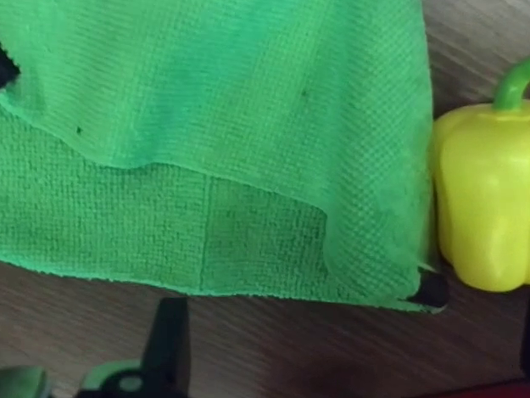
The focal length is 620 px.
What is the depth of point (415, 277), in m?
0.186
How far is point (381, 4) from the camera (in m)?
0.180
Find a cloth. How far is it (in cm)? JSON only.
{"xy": [192, 159], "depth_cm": 21.6}
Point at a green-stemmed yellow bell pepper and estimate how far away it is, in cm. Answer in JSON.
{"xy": [513, 146], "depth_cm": 17.3}
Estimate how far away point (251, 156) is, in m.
0.217
